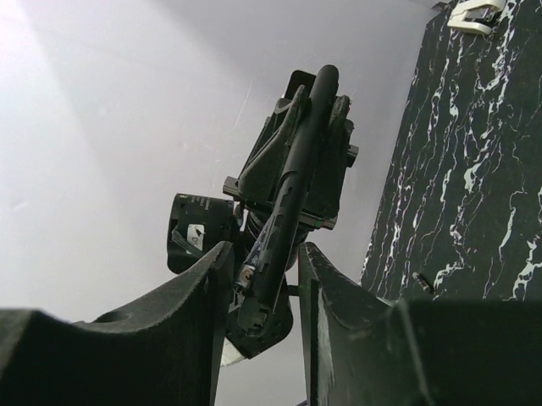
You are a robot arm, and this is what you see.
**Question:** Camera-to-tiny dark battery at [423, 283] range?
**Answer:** 53.9cm

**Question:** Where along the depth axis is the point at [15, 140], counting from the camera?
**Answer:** 67.5cm

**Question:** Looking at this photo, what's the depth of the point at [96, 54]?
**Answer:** 68.7cm

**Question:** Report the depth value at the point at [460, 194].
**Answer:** 51.6cm

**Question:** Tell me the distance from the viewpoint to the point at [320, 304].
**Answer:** 8.4cm

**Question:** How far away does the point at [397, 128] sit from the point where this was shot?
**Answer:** 77.8cm

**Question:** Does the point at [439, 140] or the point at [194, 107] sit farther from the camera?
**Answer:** The point at [194, 107]

